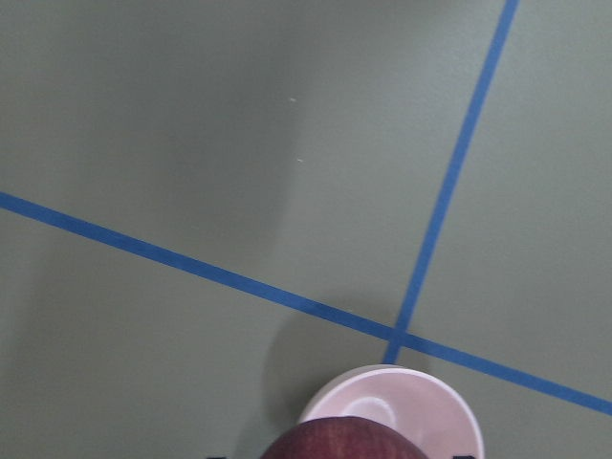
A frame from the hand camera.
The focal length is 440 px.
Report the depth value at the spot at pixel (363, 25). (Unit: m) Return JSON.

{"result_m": 0.310}

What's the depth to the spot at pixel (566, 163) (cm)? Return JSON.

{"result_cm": 32.7}

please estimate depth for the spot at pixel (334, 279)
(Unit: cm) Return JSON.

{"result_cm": 30.8}

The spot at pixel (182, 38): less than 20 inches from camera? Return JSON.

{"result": true}

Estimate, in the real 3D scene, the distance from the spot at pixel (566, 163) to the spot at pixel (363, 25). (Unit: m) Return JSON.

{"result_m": 0.179}

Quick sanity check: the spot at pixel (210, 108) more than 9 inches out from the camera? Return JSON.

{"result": true}

